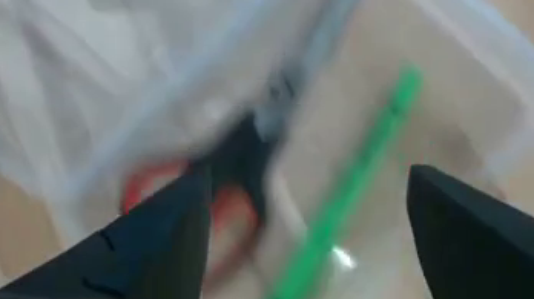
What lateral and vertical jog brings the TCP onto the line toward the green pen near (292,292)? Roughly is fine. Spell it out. One millimetre to the left, one hundred ten millimetres down.
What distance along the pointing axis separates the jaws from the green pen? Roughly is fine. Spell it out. Ninety-eight millimetres.
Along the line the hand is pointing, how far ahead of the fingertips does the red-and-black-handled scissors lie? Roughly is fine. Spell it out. One hundred thirty millimetres.
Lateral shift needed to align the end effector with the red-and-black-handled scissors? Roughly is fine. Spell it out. Thirty millimetres to the left.
